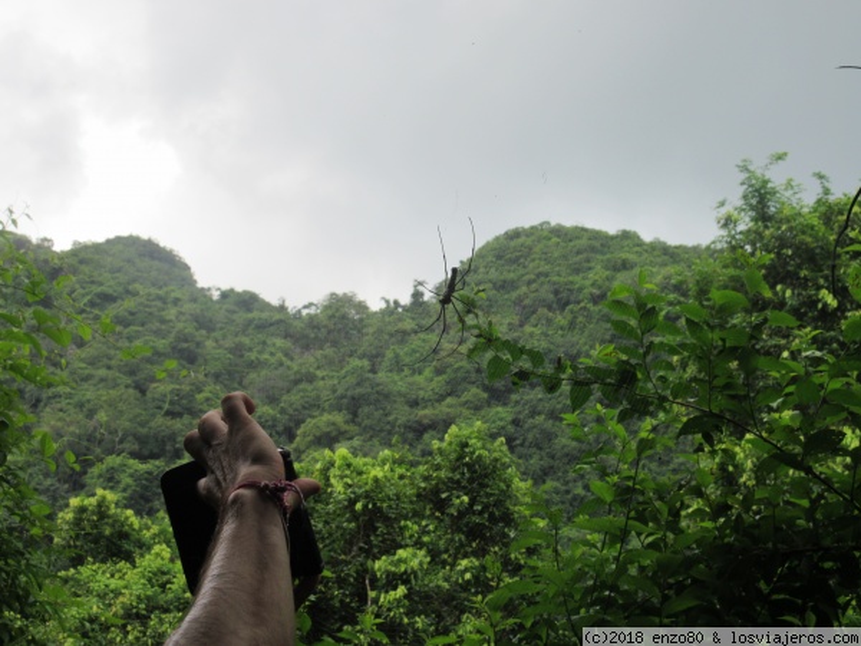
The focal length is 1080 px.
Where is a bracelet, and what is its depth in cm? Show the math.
Pixel: (276, 495)
Edge pixels: (247, 480), (300, 507)
Apparent span = √((300 - 247)² + (507 - 480)²) = 59 px
True span ≈ 5.3 cm
Distance = focal length × true span / apparent span = 1080 × 5.3 / 59 = 97.0 cm
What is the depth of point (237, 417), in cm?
102.4
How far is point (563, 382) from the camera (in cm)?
128.9
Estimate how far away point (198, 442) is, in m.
1.061
